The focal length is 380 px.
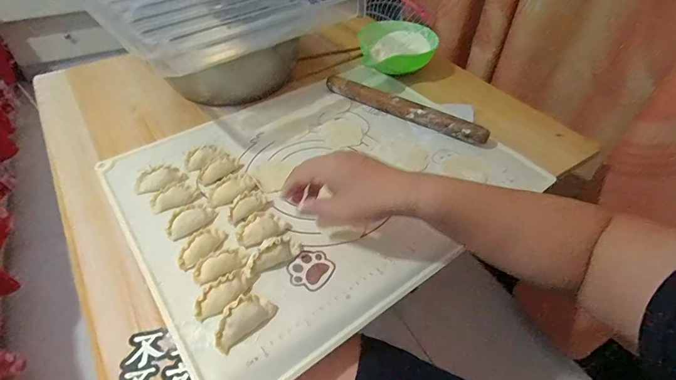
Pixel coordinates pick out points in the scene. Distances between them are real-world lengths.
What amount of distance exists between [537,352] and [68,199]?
962 millimetres

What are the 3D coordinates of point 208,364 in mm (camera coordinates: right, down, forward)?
(-121, 163, 355)

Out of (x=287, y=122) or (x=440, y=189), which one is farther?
(x=287, y=122)

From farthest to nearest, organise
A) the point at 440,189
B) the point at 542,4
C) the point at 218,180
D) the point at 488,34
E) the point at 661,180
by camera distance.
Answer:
the point at 488,34
the point at 542,4
the point at 661,180
the point at 218,180
the point at 440,189

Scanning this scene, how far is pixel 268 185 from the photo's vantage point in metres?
0.502

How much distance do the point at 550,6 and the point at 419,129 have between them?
34.2cm

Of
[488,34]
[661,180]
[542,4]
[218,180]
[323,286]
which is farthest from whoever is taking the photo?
[488,34]

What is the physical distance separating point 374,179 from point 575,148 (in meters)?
0.411

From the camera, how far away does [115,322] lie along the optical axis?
378mm

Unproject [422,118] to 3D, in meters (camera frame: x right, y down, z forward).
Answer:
(0.131, -0.110, 0.590)

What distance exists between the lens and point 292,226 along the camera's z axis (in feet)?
1.499

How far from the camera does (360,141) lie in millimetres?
582

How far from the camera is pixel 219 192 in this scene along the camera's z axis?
1.556 feet

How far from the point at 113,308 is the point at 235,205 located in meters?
0.162

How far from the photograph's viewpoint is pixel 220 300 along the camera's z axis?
0.379 metres

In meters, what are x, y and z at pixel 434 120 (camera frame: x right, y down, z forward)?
(0.147, -0.107, 0.581)

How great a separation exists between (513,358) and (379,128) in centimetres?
67.2

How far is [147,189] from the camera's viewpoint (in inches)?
19.36

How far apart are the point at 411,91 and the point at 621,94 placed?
470 mm

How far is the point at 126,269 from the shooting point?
41.5 centimetres

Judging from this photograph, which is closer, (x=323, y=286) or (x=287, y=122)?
(x=323, y=286)

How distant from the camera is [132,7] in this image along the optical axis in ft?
2.082

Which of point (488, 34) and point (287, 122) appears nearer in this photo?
point (287, 122)
